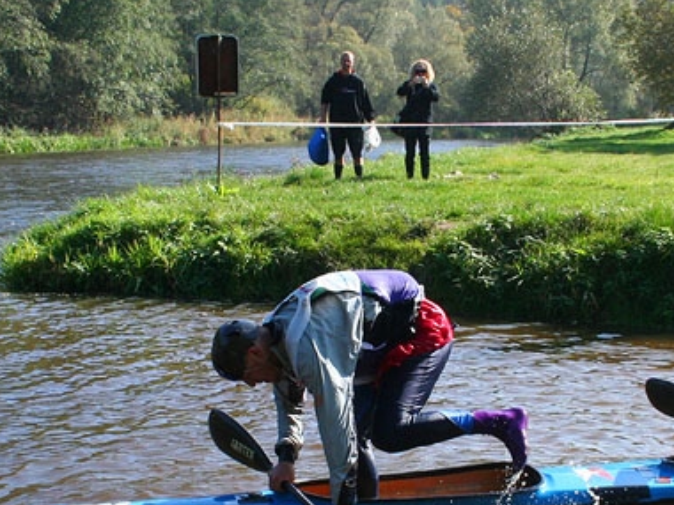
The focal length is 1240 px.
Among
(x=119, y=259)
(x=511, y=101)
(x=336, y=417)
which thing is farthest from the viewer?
(x=511, y=101)

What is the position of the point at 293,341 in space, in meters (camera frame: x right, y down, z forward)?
(-0.16, 0.33, 4.65)

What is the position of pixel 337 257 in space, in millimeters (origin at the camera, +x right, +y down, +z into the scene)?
(12, 53, 11430)

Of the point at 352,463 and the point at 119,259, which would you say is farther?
the point at 119,259

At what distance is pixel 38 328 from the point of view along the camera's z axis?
1070cm

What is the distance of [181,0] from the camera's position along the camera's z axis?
73.7 meters

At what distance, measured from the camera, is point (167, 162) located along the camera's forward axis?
35.6 m

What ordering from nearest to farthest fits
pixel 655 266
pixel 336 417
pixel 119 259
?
pixel 336 417 → pixel 655 266 → pixel 119 259

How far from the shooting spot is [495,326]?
10.4 metres

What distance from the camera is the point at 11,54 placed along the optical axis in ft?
180

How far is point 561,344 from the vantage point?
9.64m

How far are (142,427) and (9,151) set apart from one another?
4096cm

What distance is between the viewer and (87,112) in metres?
57.3

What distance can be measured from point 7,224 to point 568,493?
46.3 feet

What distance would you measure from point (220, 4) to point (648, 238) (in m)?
66.2

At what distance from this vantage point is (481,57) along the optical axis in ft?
193

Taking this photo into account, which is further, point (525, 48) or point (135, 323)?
point (525, 48)

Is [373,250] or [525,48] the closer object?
[373,250]

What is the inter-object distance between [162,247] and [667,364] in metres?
5.47

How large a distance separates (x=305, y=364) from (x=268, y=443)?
2.90 meters

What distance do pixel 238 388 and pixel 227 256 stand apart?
345 cm

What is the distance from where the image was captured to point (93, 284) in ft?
41.2

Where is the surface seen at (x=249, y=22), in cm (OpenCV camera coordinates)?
(-513, -1354, 7451)
